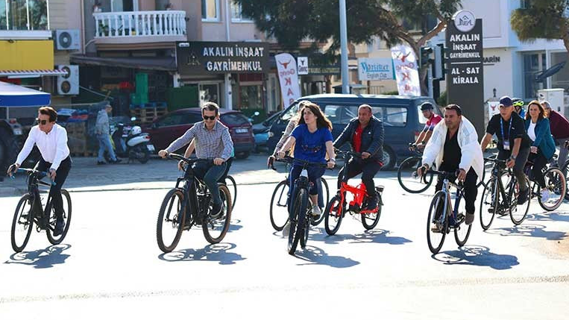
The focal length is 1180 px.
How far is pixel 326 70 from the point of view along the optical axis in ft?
145

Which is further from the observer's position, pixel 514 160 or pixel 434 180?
pixel 434 180

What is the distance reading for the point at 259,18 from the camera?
40.5m

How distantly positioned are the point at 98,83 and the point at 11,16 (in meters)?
3.84

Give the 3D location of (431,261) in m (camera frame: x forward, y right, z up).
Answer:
(12.52, 1.57, -1.08)

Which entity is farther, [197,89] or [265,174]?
[197,89]

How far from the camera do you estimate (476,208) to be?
17513 mm

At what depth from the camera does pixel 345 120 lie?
94.0 ft

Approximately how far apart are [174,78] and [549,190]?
22.7 meters

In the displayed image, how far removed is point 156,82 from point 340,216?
24657 mm

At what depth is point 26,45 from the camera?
35221 mm

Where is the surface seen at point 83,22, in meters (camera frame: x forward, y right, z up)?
(37.95, -6.42, 4.42)

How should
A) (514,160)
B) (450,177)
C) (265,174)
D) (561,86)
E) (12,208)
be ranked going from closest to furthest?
(450,177) → (514,160) → (12,208) → (265,174) → (561,86)

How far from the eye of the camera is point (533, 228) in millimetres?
15511

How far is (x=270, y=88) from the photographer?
43.4 m

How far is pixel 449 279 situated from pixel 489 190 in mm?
4776

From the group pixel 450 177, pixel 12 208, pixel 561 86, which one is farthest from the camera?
pixel 561 86

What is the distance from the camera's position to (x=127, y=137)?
107 feet

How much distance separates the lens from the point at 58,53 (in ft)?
122

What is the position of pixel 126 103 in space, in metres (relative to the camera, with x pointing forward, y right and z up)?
(38.70, -5.16, 1.85)

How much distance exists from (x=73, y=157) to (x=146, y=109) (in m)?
4.16

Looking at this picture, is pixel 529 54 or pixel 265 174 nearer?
pixel 265 174

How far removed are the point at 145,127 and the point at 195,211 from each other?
20481mm
